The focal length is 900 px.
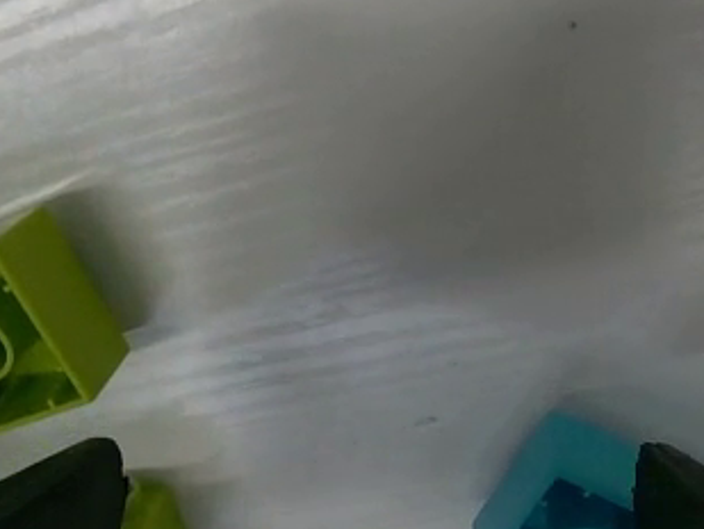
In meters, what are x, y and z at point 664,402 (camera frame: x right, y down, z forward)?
(0.059, 0.026, 0.164)

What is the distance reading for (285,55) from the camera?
14.9 centimetres

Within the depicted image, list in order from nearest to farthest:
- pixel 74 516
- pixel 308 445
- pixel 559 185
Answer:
pixel 74 516, pixel 559 185, pixel 308 445

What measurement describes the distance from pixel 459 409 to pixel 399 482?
0.072ft

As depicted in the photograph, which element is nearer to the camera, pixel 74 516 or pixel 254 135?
pixel 74 516

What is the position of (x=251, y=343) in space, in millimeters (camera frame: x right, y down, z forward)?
(-19, 15, 172)

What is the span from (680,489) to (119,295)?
0.106 meters

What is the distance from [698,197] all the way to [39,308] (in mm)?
111

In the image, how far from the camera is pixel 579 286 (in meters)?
0.157

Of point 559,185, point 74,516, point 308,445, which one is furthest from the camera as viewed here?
point 308,445

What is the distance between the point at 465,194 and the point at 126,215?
0.061 meters

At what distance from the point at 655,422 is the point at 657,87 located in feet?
0.210

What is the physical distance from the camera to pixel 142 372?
17.8 cm

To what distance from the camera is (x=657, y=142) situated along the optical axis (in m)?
0.145

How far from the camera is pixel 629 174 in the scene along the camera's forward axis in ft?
0.485

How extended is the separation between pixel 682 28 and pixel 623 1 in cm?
1.0

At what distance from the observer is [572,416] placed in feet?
0.548

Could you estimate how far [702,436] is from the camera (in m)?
0.166

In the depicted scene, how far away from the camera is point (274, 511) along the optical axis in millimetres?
188

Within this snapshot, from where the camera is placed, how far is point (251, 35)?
0.487ft

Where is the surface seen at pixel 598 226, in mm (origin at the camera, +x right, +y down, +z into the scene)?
(42, -6, 152)

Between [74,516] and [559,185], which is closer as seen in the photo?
[74,516]

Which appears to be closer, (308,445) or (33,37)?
(33,37)
